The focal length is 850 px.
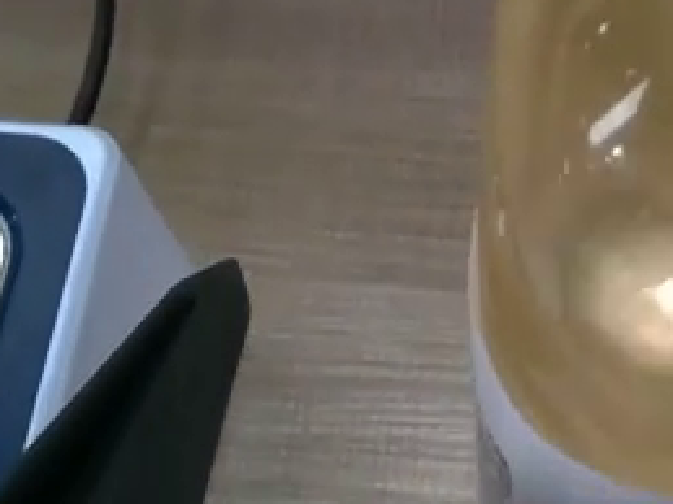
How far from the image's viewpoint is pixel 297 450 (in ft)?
0.630

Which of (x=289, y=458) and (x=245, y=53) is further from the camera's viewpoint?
(x=245, y=53)

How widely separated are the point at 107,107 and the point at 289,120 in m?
0.049

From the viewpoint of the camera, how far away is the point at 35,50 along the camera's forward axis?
26.3 cm

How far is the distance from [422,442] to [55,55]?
15.4cm

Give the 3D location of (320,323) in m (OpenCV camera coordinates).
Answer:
(-0.003, 0.017, 0.209)

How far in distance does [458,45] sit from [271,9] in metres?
0.057

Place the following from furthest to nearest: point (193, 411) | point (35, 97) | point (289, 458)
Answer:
1. point (35, 97)
2. point (289, 458)
3. point (193, 411)

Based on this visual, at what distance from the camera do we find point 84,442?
0.298ft

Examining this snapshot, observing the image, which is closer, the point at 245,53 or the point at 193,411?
the point at 193,411

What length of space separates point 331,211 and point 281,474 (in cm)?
7.1

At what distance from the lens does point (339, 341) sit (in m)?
0.206

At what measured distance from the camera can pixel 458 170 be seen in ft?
0.764

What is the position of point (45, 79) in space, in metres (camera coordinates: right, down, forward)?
(-0.077, -0.047, 0.257)

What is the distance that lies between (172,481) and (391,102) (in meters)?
0.166

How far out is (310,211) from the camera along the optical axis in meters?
0.227

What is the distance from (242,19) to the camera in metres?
0.265

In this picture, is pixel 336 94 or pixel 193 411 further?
pixel 336 94

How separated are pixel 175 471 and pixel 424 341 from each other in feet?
0.370

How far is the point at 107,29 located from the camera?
0.259 meters

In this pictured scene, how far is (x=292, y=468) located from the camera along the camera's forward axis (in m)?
0.190

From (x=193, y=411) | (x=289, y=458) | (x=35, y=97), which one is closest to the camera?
(x=193, y=411)

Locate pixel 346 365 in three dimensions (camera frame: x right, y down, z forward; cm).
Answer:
(0.3, 2.7, 20.2)
